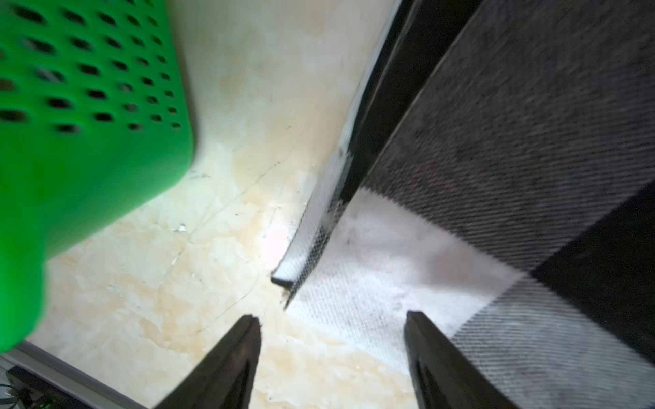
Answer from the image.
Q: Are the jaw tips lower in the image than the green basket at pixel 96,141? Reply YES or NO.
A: YES
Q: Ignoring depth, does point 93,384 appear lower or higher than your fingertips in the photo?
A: lower
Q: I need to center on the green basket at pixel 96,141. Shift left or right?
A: left
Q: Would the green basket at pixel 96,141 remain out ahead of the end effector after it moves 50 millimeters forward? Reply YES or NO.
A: NO
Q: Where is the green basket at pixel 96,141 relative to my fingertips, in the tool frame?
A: left 88 millimeters, up 69 millimeters and forward 24 millimeters
